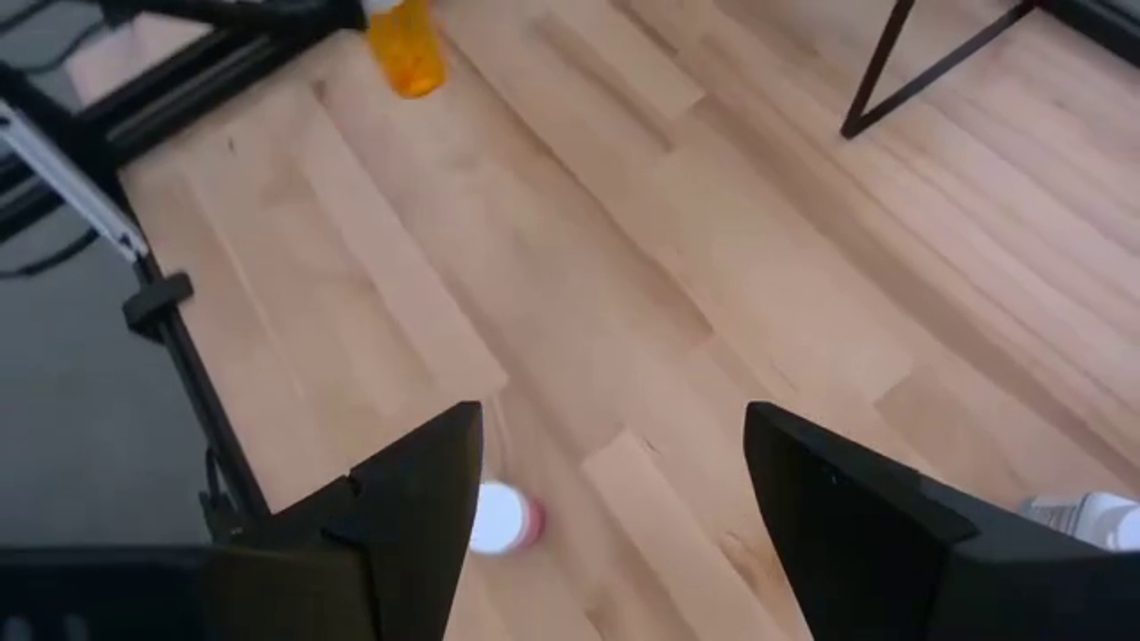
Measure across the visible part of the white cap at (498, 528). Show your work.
Actual size: about 3.6 cm
Endpoints: (494, 554), (507, 485)
Apparent size = sqrt((507 - 494)^2 + (554 - 485)^2) = 70 px
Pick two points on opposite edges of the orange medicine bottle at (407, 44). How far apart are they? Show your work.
Actual size: about 6.3 cm
Endpoints: (375, 53), (437, 37)
Apparent size = sqrt((437 - 375)^2 + (53 - 37)^2) = 64 px
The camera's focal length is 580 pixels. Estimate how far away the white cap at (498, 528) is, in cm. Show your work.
Distance from the camera = focal length * actual size / apparent size = 580 * 3.6 / 70 = 29.8 cm
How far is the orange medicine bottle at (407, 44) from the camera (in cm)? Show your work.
Distance from the camera = focal length * actual size / apparent size = 580 * 6.3 / 64 = 57.1 cm
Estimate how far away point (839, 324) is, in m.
0.405
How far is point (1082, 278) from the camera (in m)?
0.393
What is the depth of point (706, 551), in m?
0.367
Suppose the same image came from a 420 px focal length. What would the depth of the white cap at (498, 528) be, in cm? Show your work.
Distance from the camera = focal length * actual size / apparent size = 420 * 3.6 / 70 = 21.6 cm
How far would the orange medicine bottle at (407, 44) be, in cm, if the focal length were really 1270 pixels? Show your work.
Distance from the camera = focal length * actual size / apparent size = 1270 * 6.3 / 64 = 125.0 cm
